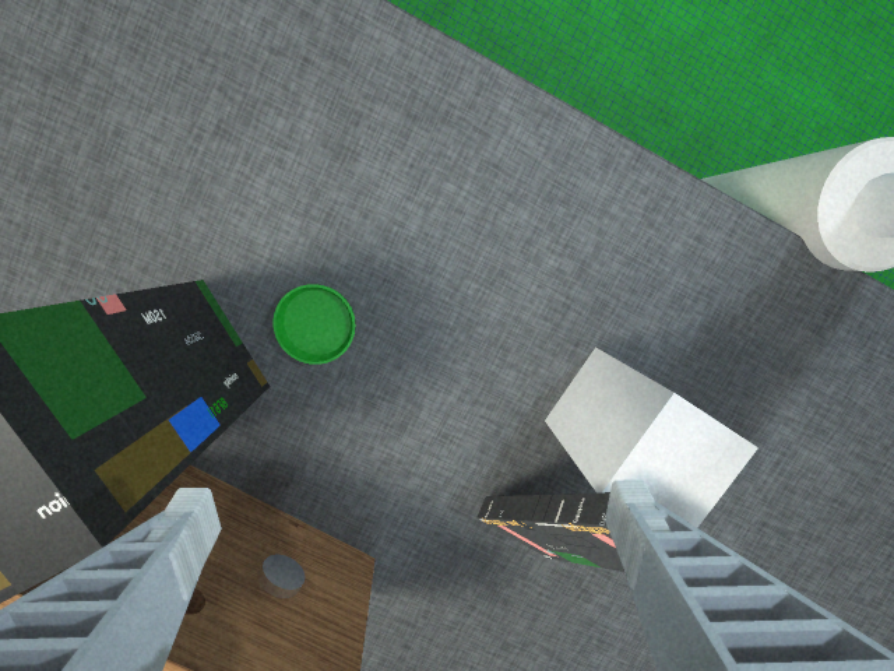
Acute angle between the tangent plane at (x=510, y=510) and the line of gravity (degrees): 0°
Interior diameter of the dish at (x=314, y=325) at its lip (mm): 51 millimetres
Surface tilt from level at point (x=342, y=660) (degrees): 90°
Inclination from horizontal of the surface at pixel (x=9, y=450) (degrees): 0°
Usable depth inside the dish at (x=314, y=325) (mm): 10 millimetres
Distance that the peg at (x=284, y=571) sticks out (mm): 7 millimetres
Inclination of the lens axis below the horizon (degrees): 79°
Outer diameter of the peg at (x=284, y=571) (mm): 28 millimetres
